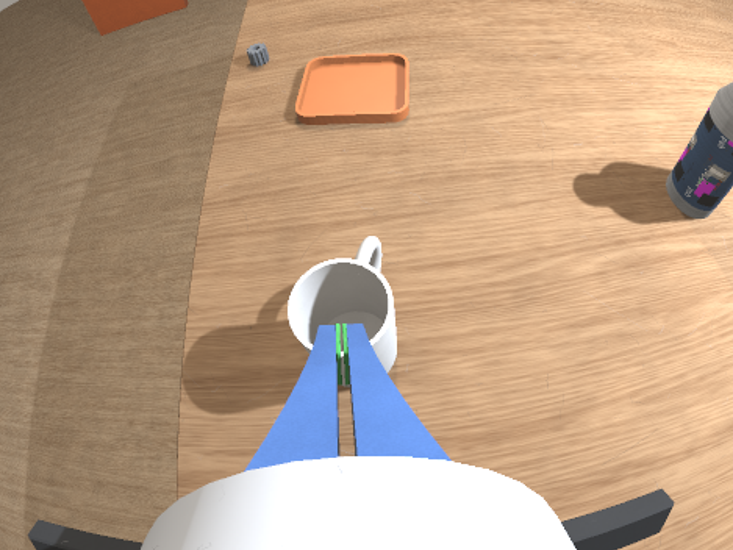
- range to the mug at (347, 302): 330 mm
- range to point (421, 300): 350 mm
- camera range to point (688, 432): 270 mm
